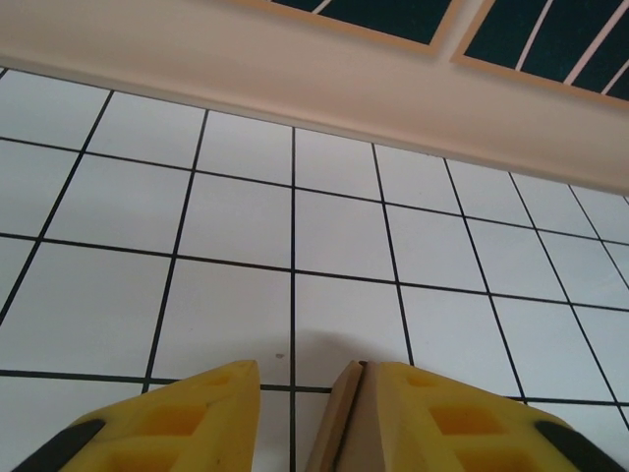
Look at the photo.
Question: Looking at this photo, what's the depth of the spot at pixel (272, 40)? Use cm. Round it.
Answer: Around 42 centimetres

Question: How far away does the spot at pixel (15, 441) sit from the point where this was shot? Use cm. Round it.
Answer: Around 22 centimetres

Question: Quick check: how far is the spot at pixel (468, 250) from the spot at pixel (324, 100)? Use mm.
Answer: Around 245 millimetres

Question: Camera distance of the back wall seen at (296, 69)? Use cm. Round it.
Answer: Around 44 centimetres

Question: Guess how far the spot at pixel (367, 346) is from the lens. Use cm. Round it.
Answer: Around 32 centimetres

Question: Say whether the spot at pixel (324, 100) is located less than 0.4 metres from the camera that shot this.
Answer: No

